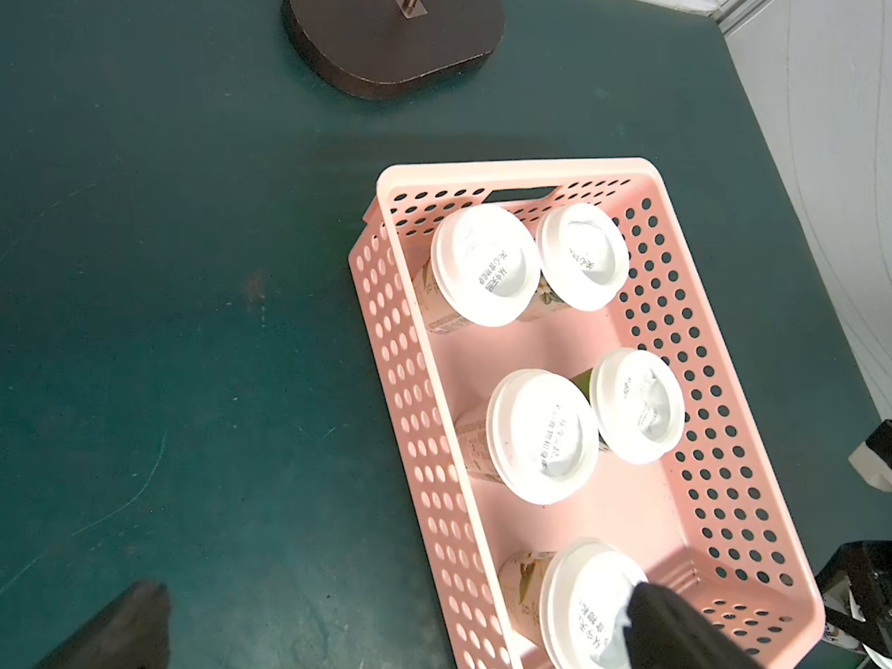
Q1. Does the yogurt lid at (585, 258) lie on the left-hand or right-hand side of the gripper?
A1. right

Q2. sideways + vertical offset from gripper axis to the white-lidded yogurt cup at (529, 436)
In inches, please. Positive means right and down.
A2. [2.9, 3.2]

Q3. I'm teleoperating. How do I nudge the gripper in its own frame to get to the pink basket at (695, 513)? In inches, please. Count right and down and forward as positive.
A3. [9.5, 8.1, 8.9]

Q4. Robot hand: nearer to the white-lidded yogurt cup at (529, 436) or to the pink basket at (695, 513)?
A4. white-lidded yogurt cup

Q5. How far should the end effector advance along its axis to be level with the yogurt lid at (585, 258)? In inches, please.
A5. 10.0

